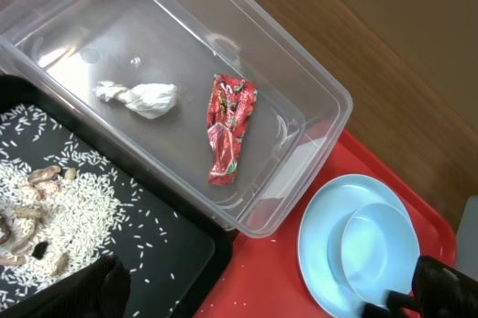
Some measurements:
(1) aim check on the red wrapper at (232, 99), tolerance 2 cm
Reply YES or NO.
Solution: NO
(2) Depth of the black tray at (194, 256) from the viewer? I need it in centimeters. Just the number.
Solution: 31.9
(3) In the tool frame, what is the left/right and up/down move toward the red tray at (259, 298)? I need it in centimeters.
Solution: left: 1.3, then down: 21.1
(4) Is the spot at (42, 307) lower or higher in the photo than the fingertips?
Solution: lower
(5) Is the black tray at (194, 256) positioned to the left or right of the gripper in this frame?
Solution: left
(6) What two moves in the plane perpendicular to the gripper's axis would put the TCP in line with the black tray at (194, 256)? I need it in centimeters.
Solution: left: 8.2, then down: 15.5
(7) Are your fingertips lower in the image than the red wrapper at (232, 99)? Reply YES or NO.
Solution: YES
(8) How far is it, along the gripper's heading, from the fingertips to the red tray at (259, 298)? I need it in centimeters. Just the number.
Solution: 16.5
